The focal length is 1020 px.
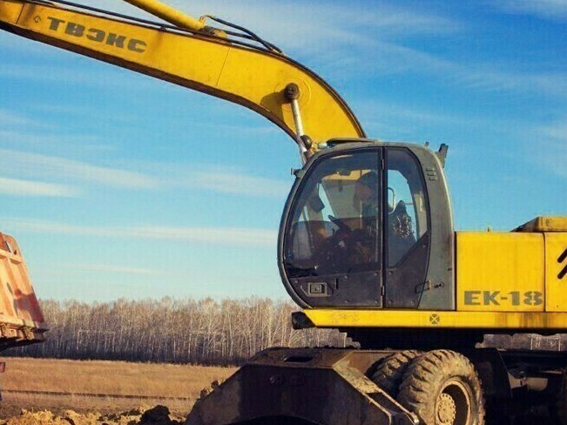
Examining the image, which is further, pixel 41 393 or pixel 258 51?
pixel 41 393

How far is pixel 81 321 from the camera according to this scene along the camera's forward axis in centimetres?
7398

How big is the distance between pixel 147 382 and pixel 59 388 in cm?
478

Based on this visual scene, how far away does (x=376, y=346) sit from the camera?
431 inches

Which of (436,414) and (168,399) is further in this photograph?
(168,399)

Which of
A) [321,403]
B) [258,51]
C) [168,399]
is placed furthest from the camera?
[168,399]

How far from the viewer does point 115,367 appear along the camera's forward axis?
43495 millimetres

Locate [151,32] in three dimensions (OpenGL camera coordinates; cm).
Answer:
(-153, 208, -1166)

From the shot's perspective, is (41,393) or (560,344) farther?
(560,344)

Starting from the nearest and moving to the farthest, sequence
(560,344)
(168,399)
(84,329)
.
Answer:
1. (168,399)
2. (560,344)
3. (84,329)

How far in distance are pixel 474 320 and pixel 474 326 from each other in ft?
0.21

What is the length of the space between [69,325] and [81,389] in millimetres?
48588

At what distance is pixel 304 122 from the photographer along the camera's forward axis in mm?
11445

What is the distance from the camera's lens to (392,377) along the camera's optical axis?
9.88m

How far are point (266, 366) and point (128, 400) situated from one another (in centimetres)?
1404

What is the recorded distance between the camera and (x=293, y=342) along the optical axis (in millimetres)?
59700

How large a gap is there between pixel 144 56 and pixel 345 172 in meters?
2.95

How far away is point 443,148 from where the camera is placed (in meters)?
10.5

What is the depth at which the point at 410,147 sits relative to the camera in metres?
10.3

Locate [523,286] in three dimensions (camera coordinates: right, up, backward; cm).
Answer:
(243, -76, -1047)

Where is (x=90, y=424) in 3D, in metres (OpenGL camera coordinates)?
(-2.55, -2.80, -13.28)

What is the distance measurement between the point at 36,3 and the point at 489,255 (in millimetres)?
5931

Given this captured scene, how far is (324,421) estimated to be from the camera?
9.66m
